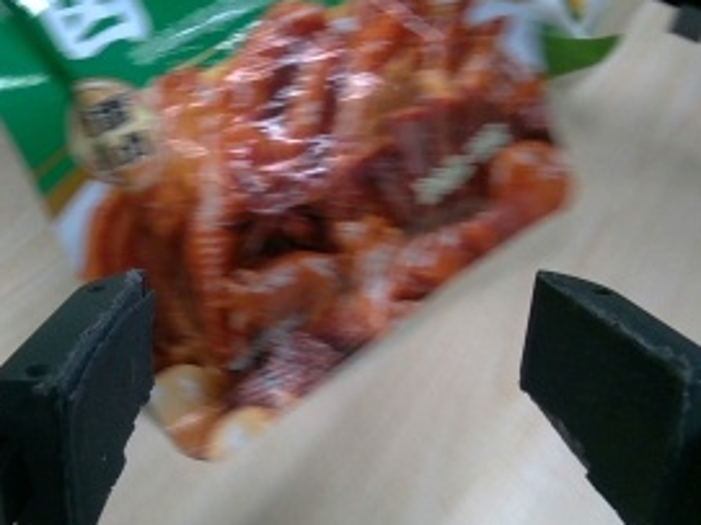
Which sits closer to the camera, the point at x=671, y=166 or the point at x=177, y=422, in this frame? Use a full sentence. Of the point at x=671, y=166 and the point at x=177, y=422, the shallower in depth is the point at x=177, y=422.
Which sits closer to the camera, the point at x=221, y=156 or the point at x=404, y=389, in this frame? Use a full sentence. Of the point at x=221, y=156 and the point at x=404, y=389, the shallower in depth is the point at x=221, y=156.
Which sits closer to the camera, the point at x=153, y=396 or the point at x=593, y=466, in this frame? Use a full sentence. Of the point at x=153, y=396 and the point at x=593, y=466, the shallower in depth is the point at x=593, y=466.
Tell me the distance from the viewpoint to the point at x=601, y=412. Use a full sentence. Looking through the camera, the point at x=601, y=412 is about 8.6 centimetres away.
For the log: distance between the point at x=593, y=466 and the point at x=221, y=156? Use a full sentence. The point at x=593, y=466 and the point at x=221, y=156 are 9.8 centimetres apart.
